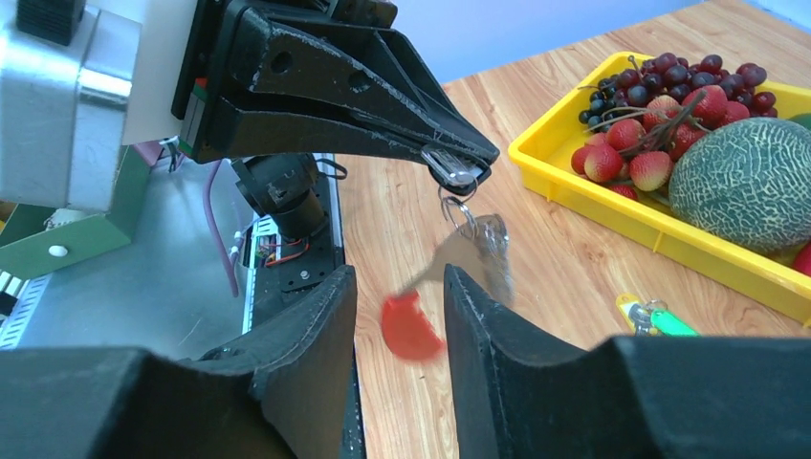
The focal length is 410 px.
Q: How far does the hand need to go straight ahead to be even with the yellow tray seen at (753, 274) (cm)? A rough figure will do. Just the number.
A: 11
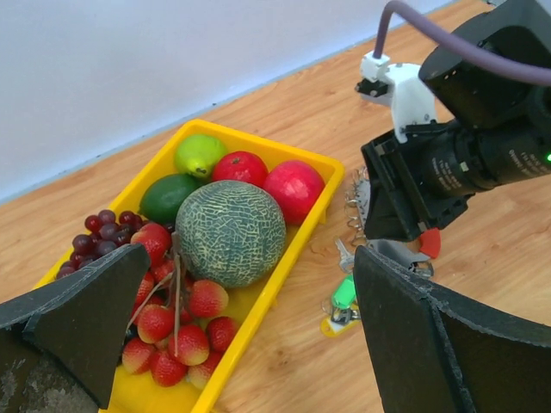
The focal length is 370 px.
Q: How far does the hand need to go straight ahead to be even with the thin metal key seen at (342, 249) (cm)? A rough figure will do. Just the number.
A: 17
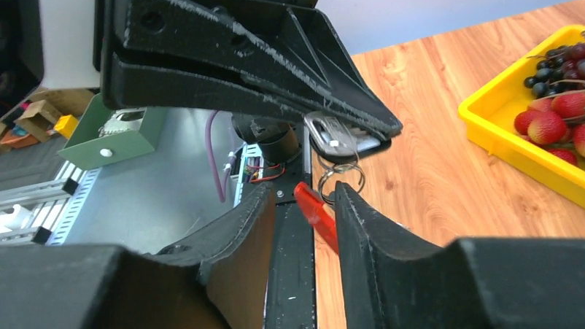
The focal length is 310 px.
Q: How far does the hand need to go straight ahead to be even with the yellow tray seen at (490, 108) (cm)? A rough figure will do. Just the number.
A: 26
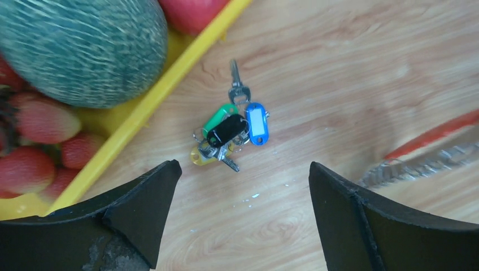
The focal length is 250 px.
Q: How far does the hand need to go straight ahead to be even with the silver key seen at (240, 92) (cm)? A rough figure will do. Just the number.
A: 13
